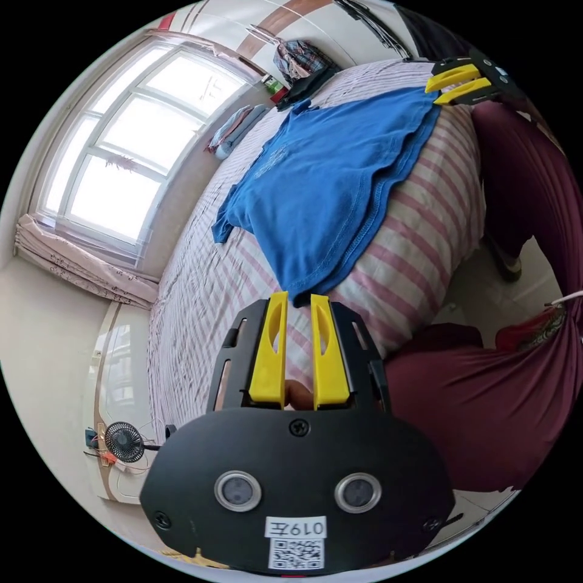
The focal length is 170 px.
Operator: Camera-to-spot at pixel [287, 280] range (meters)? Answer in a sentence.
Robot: Measured from the camera, the spot at pixel [287, 280] is 0.329 m away.
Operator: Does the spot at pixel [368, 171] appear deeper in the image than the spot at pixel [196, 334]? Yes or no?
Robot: No.
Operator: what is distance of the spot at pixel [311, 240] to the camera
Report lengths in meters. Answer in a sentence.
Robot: As far as I can tell, the spot at pixel [311, 240] is 0.311 m from the camera.
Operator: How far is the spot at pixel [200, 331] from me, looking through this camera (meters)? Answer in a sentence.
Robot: Along the camera's viewing axis, the spot at pixel [200, 331] is 0.607 m out.
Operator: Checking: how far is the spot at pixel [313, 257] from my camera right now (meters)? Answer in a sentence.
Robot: The picture puts the spot at pixel [313, 257] at a depth of 0.299 m.
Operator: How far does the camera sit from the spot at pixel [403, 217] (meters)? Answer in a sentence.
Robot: The camera's distance to the spot at pixel [403, 217] comes out to 0.211 m.
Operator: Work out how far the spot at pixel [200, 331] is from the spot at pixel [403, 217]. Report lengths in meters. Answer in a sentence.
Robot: As the crow flies, the spot at pixel [200, 331] to the spot at pixel [403, 217] is 0.710 m.
